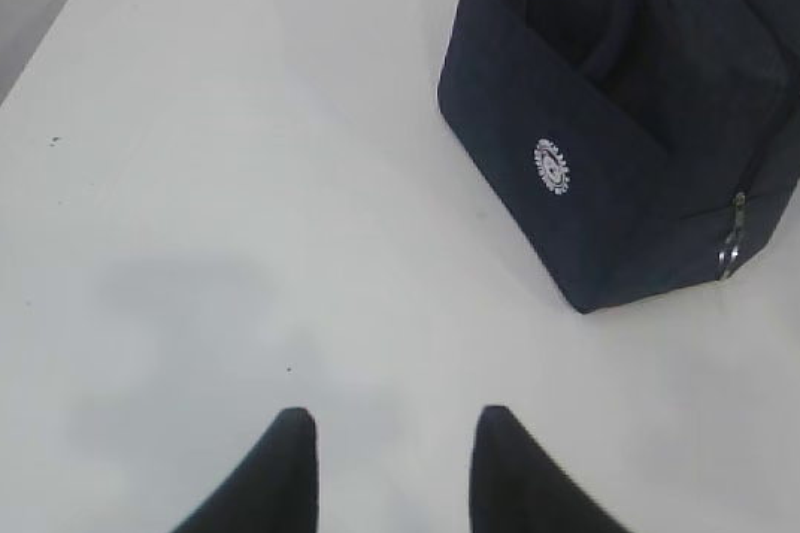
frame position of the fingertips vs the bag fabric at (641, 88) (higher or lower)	Lower.
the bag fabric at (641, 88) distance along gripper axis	8.3 in.
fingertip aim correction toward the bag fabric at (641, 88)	Right: 4.1 in / up: 1.3 in.
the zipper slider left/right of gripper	Right.
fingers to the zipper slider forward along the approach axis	9.2 in.
